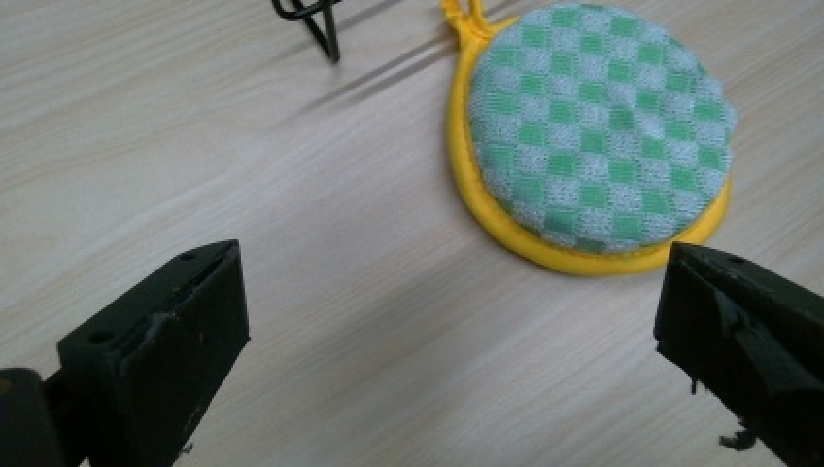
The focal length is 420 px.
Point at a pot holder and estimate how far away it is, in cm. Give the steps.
Location: (595, 137)
Opposite edges: (447, 138), (729, 138)
Size in the image = 729 - 447 = 282 px
Actual size ≈ 11.1 cm
Depth = focal length × actual size / size in the image = 420 × 11.1 / 282 = 16.5 cm
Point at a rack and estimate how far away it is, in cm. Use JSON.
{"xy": [329, 37], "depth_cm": 17.3}
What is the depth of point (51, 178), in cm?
17.1
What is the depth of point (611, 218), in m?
0.153
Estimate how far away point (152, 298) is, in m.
0.066
